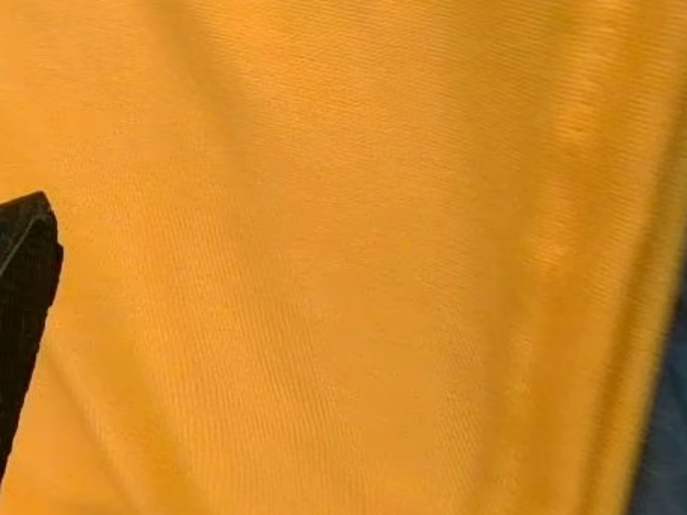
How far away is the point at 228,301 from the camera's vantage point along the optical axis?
168mm

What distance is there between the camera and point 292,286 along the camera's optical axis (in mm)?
161

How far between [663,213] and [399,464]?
0.061 m

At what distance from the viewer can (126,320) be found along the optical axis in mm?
181

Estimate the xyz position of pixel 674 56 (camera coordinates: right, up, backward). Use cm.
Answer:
(4.0, 2.4, -11.7)

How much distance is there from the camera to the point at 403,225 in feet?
0.485

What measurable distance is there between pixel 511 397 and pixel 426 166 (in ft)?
0.118

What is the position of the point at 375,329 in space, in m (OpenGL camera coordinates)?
(0.005, -0.011, -0.155)

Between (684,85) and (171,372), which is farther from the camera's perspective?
(171,372)

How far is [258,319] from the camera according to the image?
0.546ft

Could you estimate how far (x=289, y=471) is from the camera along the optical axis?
0.560ft

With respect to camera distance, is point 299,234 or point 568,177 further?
point 299,234

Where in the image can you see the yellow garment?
(219, 120)

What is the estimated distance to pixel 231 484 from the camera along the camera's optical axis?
0.178m

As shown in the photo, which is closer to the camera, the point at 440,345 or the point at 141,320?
the point at 440,345

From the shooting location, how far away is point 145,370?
18.1cm

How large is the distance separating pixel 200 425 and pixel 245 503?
0.65 inches
